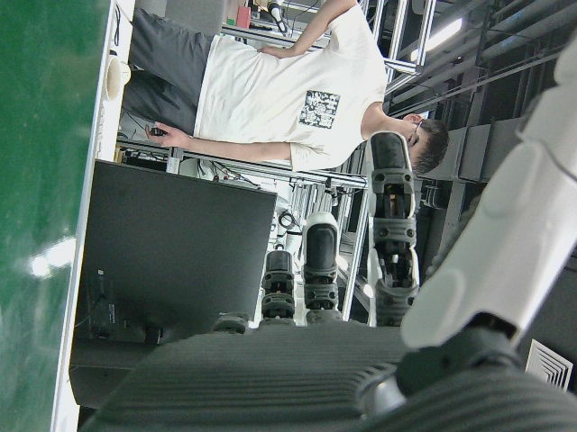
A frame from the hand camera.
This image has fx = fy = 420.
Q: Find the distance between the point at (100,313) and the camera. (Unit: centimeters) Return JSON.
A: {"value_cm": 67.1}
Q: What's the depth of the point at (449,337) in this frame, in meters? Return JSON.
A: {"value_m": 0.079}
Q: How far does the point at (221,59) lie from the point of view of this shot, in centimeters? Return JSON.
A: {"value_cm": 137.6}
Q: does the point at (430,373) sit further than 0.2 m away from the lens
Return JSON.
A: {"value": false}
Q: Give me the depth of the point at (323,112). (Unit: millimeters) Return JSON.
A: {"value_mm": 1422}
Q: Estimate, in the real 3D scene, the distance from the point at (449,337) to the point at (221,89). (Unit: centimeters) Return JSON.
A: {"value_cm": 141.4}
